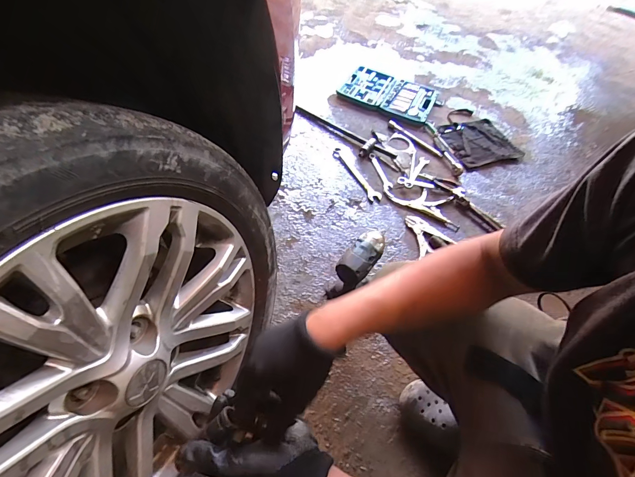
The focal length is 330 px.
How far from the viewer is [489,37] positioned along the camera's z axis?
1716mm

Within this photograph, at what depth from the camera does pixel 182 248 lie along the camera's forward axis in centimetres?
36.9

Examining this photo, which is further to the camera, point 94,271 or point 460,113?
point 460,113

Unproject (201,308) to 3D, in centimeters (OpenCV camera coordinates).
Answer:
(-15.5, 9.3, 44.5)

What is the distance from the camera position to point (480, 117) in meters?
1.364

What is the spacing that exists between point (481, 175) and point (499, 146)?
19.4cm

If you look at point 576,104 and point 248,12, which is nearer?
point 248,12

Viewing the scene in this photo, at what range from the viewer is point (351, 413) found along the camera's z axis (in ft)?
2.305

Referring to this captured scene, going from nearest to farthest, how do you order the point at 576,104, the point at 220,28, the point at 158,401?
the point at 220,28
the point at 158,401
the point at 576,104

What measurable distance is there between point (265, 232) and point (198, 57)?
243mm

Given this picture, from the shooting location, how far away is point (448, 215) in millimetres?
1048

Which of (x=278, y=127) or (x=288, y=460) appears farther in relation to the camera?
(x=278, y=127)

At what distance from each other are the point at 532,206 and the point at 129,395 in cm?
122.3

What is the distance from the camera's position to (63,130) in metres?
0.234

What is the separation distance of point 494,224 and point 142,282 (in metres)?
1.010

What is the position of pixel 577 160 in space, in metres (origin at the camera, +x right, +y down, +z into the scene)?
(0.986, -0.297, 1.258)

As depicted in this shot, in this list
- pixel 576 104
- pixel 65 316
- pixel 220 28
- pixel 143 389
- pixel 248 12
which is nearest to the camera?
pixel 65 316

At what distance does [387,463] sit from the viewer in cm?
65.9

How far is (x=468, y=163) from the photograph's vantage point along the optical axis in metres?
1.180

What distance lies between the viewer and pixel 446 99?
140.6 centimetres

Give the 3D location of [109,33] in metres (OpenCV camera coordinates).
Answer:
(-0.228, -0.224, 0.364)

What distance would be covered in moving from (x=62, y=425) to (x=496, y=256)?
47.6 centimetres

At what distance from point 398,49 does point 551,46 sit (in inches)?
33.05
